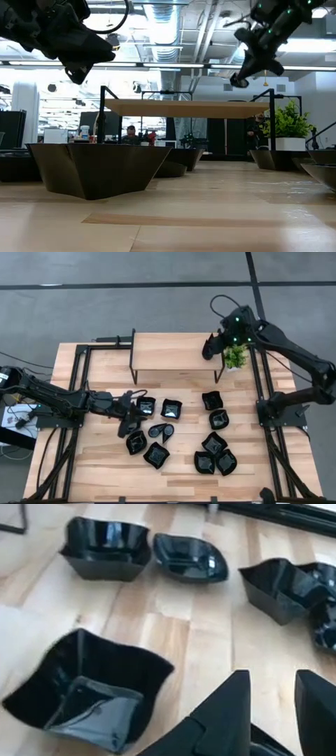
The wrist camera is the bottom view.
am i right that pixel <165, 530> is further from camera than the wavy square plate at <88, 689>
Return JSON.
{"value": true}
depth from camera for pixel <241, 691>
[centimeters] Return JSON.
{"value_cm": 8.7}
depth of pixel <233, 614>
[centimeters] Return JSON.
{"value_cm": 40.0}
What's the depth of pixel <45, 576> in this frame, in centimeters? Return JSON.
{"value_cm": 40.6}
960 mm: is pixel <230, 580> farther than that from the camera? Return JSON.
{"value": false}
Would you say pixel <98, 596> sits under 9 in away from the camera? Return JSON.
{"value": false}
